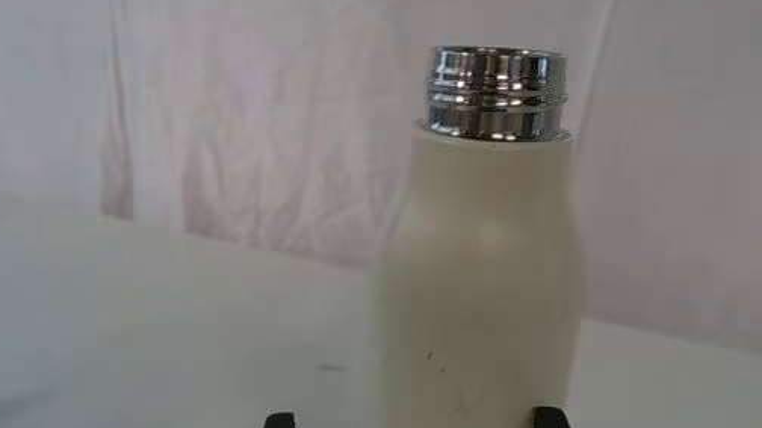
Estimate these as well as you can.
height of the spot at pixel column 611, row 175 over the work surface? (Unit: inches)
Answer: 4.4 in
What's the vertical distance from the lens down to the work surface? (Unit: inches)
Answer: 9.0 in
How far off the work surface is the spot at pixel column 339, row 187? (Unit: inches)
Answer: 2.5 in
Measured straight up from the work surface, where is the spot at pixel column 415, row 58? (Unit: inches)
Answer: 7.8 in
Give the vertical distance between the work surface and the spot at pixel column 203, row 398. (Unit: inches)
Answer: 0.0 in
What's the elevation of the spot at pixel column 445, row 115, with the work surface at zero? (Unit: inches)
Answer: 8.2 in
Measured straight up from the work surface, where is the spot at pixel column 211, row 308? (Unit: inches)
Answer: 0.0 in
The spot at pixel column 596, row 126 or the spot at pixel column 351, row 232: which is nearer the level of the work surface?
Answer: the spot at pixel column 351, row 232
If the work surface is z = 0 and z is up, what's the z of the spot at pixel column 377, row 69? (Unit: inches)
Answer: 7.3 in
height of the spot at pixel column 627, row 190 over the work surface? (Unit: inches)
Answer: 3.9 in
